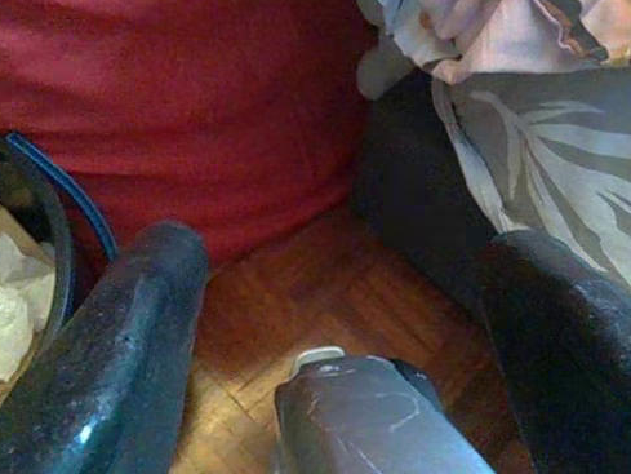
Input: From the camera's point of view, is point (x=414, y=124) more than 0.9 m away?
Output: no
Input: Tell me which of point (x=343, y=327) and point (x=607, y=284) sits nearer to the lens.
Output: That's point (x=607, y=284).
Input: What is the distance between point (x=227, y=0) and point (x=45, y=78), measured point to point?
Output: Roughly 0.140 m in a straight line.
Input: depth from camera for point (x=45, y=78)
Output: That's 0.336 m.
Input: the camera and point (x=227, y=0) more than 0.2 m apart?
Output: yes
